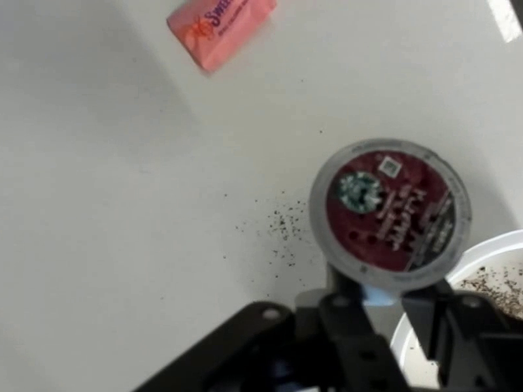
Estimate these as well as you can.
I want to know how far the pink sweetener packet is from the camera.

about 24.0 centimeters

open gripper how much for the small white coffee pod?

about 4.8 centimeters

